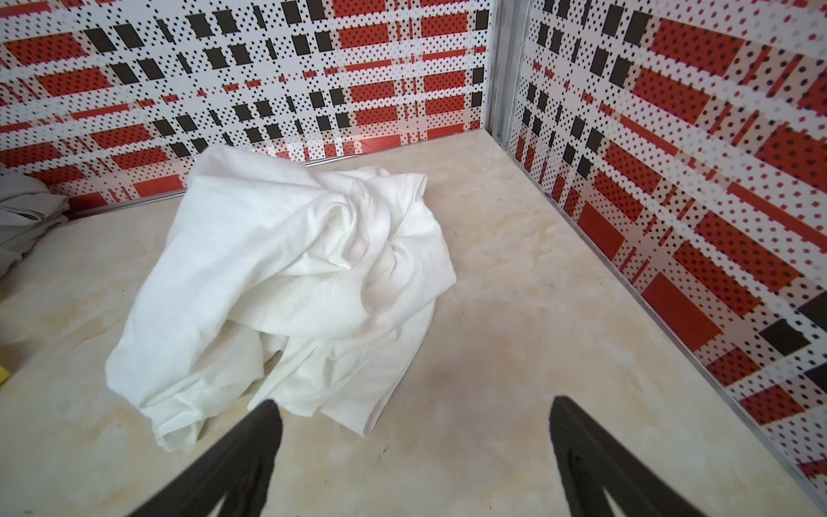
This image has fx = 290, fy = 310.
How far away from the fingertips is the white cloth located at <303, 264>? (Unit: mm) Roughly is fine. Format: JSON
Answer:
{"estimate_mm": 141}
